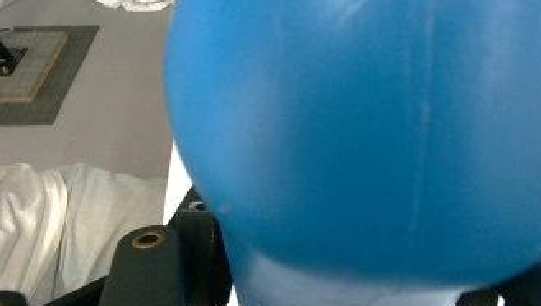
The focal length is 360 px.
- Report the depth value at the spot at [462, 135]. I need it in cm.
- Estimated at 4.2 cm.
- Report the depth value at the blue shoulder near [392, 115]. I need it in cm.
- Estimated at 4.2 cm.
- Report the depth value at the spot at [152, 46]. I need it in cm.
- Estimated at 153.9 cm.
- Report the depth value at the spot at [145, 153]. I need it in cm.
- Estimated at 119.0 cm.
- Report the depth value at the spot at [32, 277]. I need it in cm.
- Estimated at 40.6 cm.
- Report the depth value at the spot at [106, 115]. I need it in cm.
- Estimated at 129.6 cm.
